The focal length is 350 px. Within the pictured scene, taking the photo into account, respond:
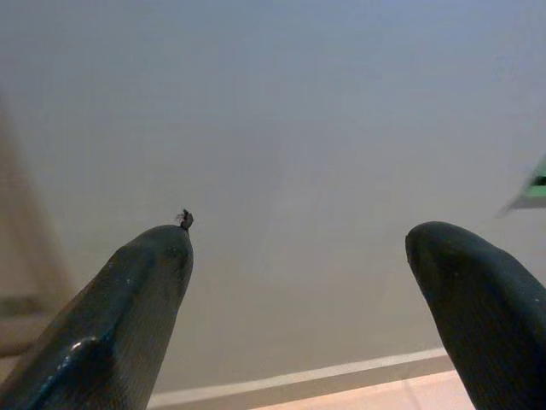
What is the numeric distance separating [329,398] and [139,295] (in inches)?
34.62

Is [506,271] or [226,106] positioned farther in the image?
[226,106]

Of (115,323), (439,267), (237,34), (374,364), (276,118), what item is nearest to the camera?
(115,323)

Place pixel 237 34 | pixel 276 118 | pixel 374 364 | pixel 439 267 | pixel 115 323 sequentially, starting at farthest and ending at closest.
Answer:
pixel 374 364
pixel 276 118
pixel 237 34
pixel 439 267
pixel 115 323

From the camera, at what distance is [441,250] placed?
8.4cm

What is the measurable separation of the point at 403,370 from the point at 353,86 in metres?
0.74

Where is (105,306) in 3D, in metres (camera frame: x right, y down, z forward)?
(-0.030, 0.018, 0.061)

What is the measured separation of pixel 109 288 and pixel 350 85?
355 millimetres

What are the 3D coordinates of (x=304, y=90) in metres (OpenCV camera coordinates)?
(0.030, -0.119, 0.361)

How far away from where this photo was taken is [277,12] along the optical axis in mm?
308

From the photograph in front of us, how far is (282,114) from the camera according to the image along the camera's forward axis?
1.227 feet

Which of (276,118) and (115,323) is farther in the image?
(276,118)

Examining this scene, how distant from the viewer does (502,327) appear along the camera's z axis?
6.3 centimetres

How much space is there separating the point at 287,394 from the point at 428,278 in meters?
0.80

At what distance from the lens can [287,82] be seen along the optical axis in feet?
1.16

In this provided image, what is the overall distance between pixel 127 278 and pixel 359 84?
0.36 m

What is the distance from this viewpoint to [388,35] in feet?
1.13

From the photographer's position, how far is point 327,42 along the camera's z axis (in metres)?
0.34

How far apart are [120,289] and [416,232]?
77 millimetres

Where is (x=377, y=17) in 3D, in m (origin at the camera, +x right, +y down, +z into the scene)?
(0.097, -0.179, 0.331)

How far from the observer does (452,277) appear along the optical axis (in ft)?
0.26

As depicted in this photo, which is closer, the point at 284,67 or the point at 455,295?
the point at 455,295

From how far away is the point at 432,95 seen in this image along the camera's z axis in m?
0.40
